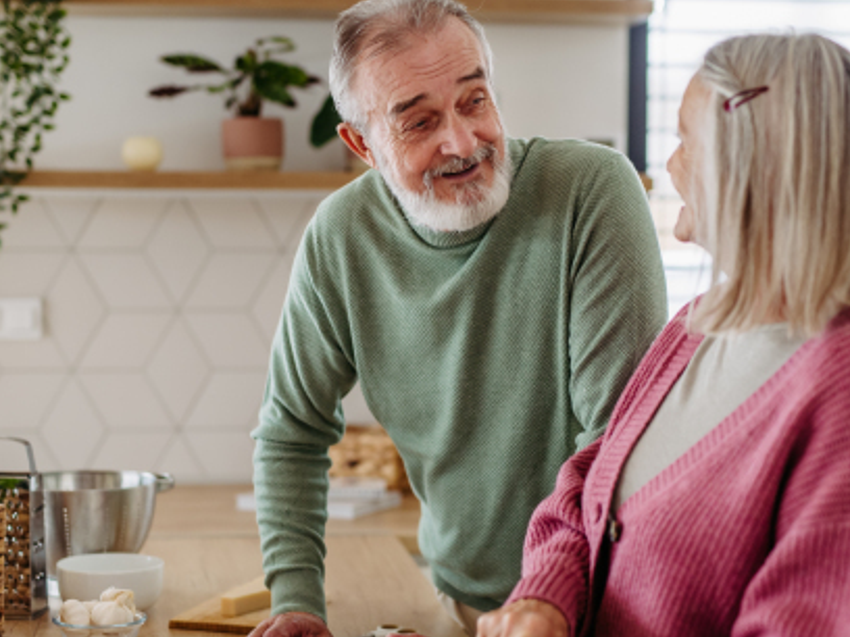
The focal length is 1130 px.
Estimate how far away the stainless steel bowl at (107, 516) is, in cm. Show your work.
Endpoints: (42, 484), (173, 484)
Actual span ≈ 18.8 cm
Apparent span = 173 − 42 = 131 px
Distance = focal length × actual span / apparent span = 1130 × 18.8 / 131 = 162.2 cm
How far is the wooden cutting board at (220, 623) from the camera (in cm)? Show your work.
Endpoints: (168, 626), (269, 609)
Actual span ≈ 13.6 cm
Apparent span = √((269 − 168)² + (626 − 609)²) = 102 px
Distance = focal length × actual span / apparent span = 1130 × 13.6 / 102 = 150.7 cm
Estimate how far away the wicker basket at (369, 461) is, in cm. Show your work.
Endpoints: (329, 471), (405, 471)
Actual span ≈ 17.8 cm
Apparent span = 405 − 329 = 76 px
Distance = focal length × actual span / apparent span = 1130 × 17.8 / 76 = 264.7 cm
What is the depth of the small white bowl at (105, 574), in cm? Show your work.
Endpoints: (56, 570), (163, 585)
Actual span ≈ 14.5 cm
Apparent span = √((163 − 56)² + (585 − 570)²) = 108 px
Distance = focal length × actual span / apparent span = 1130 × 14.5 / 108 = 151.7 cm
